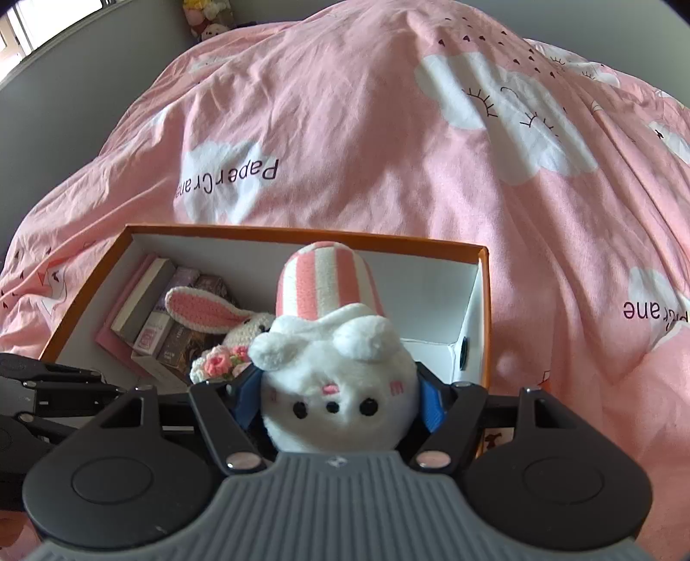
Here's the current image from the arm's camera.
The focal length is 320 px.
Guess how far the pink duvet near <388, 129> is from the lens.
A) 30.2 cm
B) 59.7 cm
A) 30.2 cm
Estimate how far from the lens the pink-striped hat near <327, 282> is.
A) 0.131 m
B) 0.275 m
A) 0.131 m
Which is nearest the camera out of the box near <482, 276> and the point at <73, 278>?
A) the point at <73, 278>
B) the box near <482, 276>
B) the box near <482, 276>
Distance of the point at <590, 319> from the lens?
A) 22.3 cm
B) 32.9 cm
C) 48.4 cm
A) 22.3 cm
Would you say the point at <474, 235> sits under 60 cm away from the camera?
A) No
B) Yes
B) Yes
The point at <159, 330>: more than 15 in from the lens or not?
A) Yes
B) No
B) No
